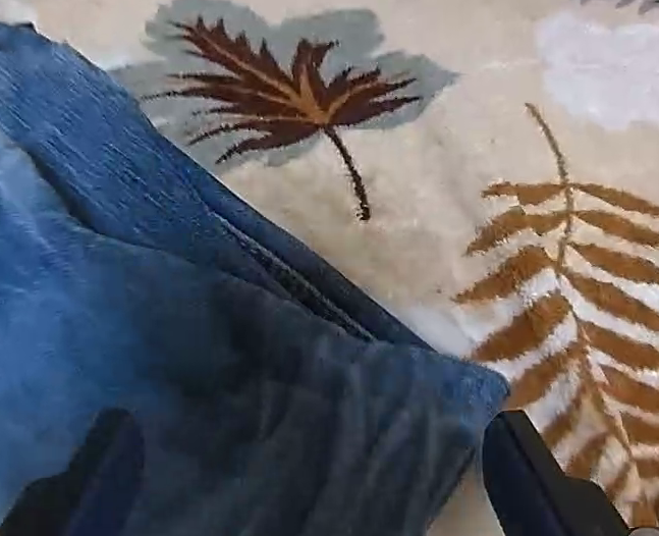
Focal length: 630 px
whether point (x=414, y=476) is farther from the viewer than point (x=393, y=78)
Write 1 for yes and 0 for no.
0

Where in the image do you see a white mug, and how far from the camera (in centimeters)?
white mug not visible

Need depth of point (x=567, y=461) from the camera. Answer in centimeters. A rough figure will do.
~18 cm

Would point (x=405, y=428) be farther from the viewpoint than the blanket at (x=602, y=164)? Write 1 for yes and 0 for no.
0

